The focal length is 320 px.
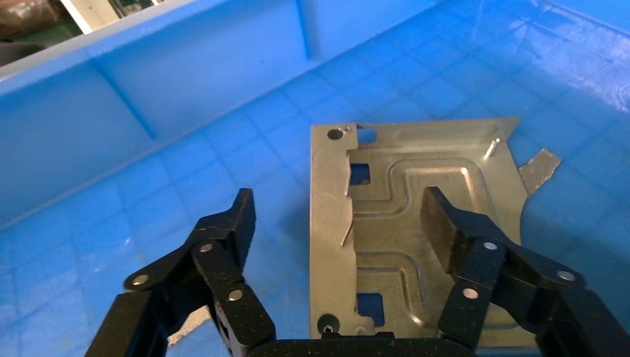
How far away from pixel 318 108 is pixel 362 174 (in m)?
0.079

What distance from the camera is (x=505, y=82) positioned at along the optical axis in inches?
9.84

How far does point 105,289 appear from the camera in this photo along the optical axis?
0.635ft

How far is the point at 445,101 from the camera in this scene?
0.246m

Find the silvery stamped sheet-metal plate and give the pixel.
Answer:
[416,245]

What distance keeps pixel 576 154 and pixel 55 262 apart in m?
0.346

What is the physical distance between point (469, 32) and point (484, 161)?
153 mm

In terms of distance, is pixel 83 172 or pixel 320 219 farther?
pixel 83 172

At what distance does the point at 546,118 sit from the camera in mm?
225

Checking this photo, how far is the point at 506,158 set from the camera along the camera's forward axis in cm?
20.7

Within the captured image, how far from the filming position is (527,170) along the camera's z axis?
204 millimetres

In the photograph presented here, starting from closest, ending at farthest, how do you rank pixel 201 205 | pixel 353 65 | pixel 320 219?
pixel 320 219 < pixel 201 205 < pixel 353 65

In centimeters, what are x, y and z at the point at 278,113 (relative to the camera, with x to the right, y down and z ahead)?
(-3.1, -5.6, 26.3)

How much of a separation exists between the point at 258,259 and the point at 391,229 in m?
0.080

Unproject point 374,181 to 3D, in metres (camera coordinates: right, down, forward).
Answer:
(0.037, 0.000, 0.207)

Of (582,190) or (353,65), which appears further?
(353,65)

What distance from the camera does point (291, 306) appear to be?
0.173 metres

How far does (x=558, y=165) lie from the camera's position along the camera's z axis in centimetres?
20.3
